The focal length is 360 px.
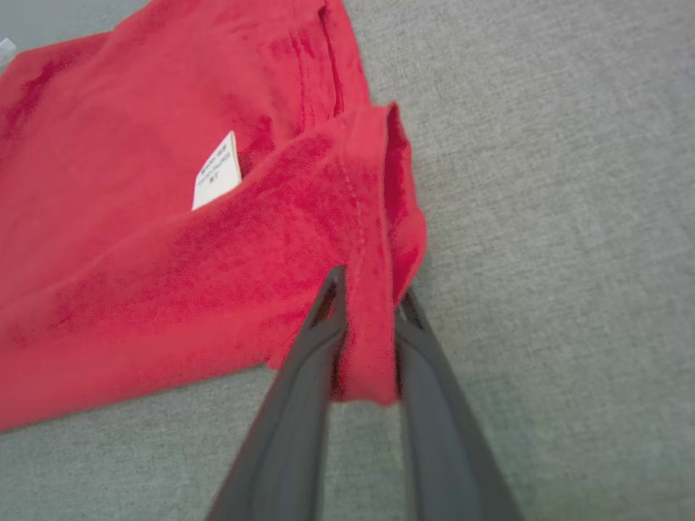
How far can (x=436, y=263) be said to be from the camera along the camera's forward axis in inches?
4.65

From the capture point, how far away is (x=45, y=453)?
0.510 feet

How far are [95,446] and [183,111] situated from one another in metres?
0.152

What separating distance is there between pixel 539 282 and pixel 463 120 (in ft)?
0.215

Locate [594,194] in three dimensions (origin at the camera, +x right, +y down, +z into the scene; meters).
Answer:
(0.079, -0.021, 0.107)

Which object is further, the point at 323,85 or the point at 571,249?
the point at 323,85

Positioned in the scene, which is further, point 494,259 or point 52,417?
point 52,417

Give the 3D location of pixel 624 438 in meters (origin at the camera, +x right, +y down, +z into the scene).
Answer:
(0.073, 0.047, 0.087)

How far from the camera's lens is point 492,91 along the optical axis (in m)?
0.128

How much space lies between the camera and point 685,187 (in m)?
0.099

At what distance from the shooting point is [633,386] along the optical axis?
9.0 centimetres

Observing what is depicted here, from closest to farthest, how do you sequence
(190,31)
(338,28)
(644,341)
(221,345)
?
(644,341)
(221,345)
(338,28)
(190,31)

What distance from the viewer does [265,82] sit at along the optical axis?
0.502 feet

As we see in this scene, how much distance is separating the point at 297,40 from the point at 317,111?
0.041 metres

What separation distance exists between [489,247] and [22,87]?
279mm

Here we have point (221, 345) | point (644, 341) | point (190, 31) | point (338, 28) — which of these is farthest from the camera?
point (190, 31)

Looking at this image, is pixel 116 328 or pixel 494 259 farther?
pixel 116 328

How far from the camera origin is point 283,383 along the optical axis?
0.070 m

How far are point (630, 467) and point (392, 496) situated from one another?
2.56 inches

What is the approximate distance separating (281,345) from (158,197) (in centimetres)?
9.2

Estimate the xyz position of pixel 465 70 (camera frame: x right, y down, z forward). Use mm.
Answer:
(46, -75, 134)

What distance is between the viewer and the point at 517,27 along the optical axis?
0.133 meters

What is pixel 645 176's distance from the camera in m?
0.104
